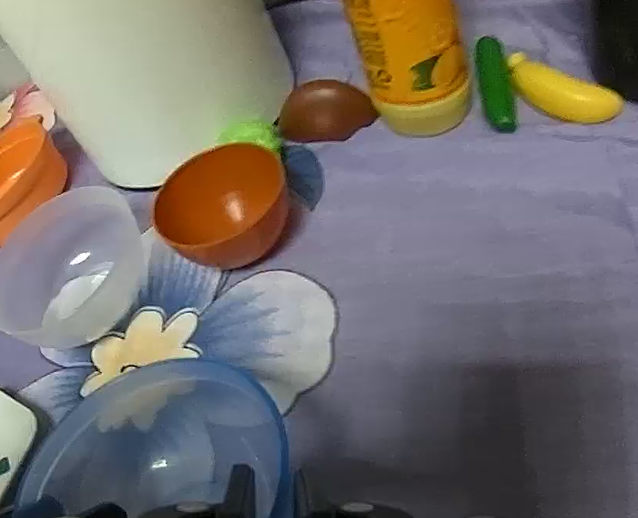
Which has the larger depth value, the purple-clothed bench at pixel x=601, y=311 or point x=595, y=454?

the purple-clothed bench at pixel x=601, y=311

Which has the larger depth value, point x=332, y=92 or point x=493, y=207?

point x=332, y=92

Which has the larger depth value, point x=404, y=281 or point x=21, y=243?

point x=21, y=243

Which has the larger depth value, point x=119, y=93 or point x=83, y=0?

point x=119, y=93

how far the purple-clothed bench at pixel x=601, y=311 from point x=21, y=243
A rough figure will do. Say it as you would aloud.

twenty-nine centimetres

